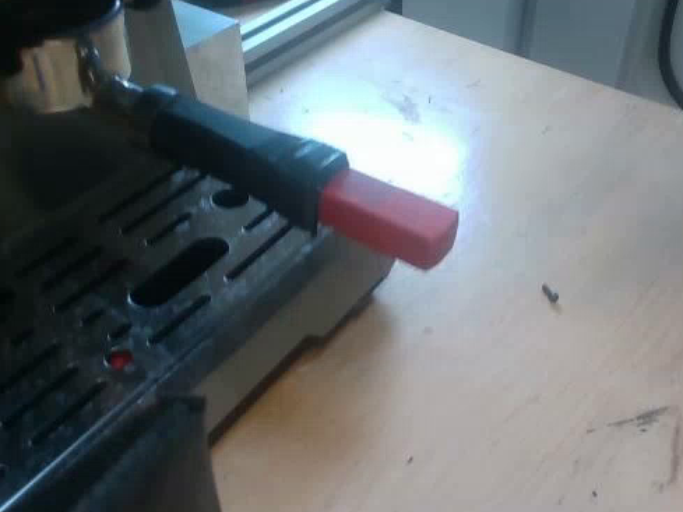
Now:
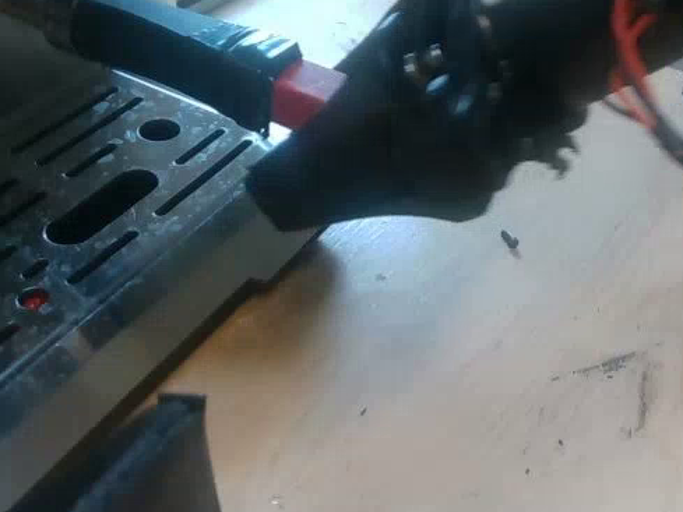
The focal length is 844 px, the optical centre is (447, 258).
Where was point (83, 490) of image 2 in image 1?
on the gripper
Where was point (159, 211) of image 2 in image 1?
[230, 275]
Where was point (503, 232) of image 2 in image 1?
[544, 286]
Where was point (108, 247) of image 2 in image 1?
[184, 310]
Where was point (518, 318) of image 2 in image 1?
[557, 372]
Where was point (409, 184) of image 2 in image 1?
moved
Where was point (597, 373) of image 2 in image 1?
[631, 426]
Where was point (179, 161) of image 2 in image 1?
[247, 228]
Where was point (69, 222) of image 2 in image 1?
[149, 287]
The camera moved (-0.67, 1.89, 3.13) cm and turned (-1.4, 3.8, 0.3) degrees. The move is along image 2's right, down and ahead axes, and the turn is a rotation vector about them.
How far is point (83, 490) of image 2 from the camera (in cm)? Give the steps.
In image 1: it moves with the camera, so can't triangulate
Depth by eye ≈ 9.0 cm
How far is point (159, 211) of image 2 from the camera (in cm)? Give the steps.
In image 1: (230, 275)
Lens distortion: small
Corrected for the turn = (230, 275) rotated by (1.4, -3.8, -0.3) degrees = (169, 256)
Parallax in y = 256 - 211 = 45 px
Pixels from centre = 256 - 258 = -2 px
Depth = (focal length · move down - pixels from centre · move ahead) / parallax = (844 · 1.89 - (-2) · 3.13) / 45 = (1595.16 - (-6.26)) / 45 = 1601.42 / 45 = 35.6 cm
